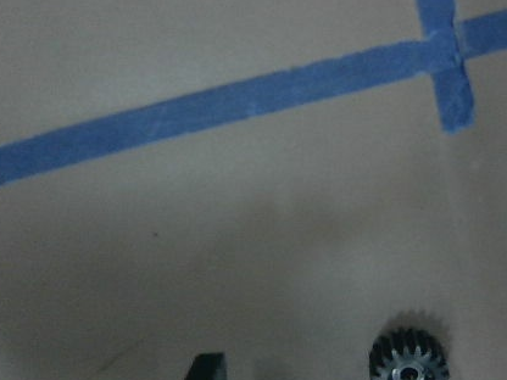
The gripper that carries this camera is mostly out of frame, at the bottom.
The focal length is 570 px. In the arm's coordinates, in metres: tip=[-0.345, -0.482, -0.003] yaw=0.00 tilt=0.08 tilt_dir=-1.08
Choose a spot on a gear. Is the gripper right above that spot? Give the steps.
Gear: pixel (410, 370)
Going straight down, the gripper lands at: (379, 368)
Gap right in the image ≈ 0.009 m
Gap up in the image ≈ -0.001 m
Image right, in the arm's axes = (cos(yaw), sin(yaw)) = (cos(0.00), sin(0.00)) = (1.000, 0.000)
Image up, in the arm's axes = (-sin(yaw), cos(yaw)) = (0.000, 1.000)
Move = gap right × image right + gap up × image up = 0.009 × (1.000, 0.000) + (-0.001) × (0.000, 1.000) = (0.009, -0.001) m
Target = tip + move = (-0.345, -0.482) + (0.009, -0.001) = (-0.336, -0.483) m
Distance to move = √(0.009² + (-0.001)²) = 0.009 m
Lined up (within 0.02 m)? 0.009 < 0.02, so yes
